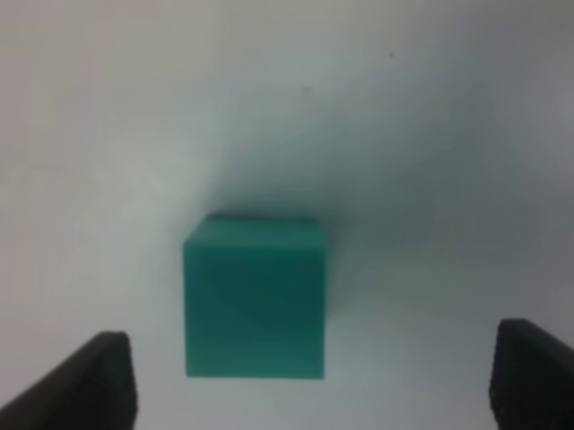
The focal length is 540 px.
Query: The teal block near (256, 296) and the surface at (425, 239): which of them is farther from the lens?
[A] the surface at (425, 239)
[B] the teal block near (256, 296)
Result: [A]
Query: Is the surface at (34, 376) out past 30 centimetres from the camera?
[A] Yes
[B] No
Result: [B]
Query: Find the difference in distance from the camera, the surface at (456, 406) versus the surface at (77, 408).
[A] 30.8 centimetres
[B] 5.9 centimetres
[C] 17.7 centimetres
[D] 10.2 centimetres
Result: [D]
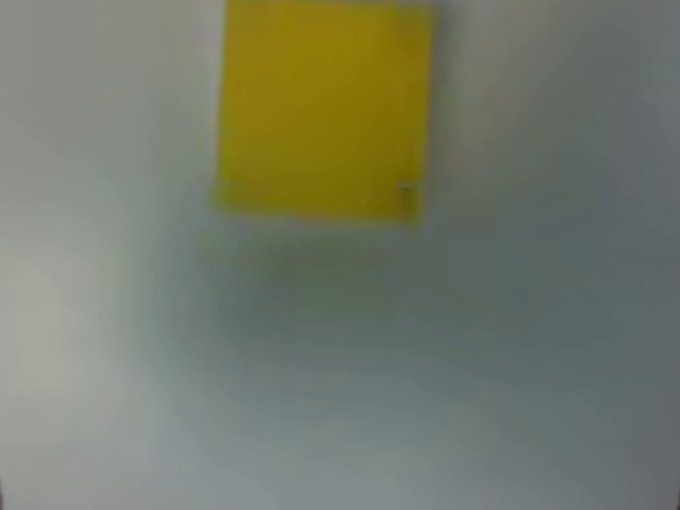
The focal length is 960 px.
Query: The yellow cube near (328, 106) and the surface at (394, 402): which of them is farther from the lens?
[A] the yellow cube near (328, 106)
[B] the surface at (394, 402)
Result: [B]
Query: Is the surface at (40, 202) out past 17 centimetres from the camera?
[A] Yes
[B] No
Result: [A]
